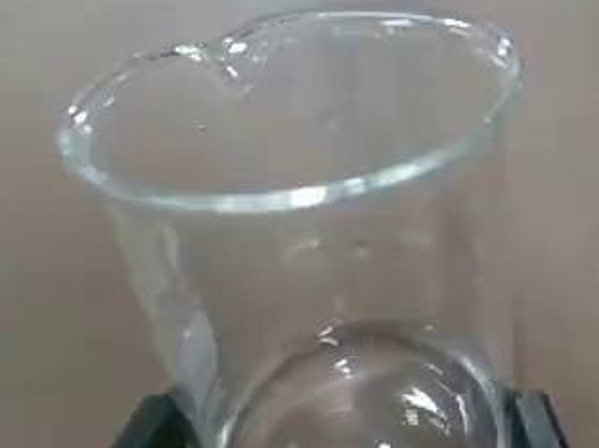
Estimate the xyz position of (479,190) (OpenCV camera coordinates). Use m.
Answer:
(0.059, -0.011, 0.238)

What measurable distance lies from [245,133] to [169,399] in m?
0.059

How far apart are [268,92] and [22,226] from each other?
18.6 cm

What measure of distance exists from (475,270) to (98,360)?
0.117m

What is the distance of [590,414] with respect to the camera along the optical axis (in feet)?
0.579

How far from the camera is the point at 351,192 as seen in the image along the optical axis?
0.434 ft

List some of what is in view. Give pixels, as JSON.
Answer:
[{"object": "beaker", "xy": [318, 286]}]

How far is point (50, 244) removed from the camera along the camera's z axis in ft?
0.997

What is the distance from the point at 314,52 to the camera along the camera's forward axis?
0.175 m

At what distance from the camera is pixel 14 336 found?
258 millimetres

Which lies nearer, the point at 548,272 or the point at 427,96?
the point at 427,96

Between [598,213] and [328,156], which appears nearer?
[328,156]

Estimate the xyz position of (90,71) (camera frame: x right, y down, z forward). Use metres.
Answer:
(-0.130, -0.096, 0.477)

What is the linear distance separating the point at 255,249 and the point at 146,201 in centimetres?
3.3

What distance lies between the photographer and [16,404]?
0.751ft

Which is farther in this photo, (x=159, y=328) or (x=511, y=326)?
(x=159, y=328)

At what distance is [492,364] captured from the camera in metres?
0.179

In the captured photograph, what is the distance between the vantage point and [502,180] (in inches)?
10.12
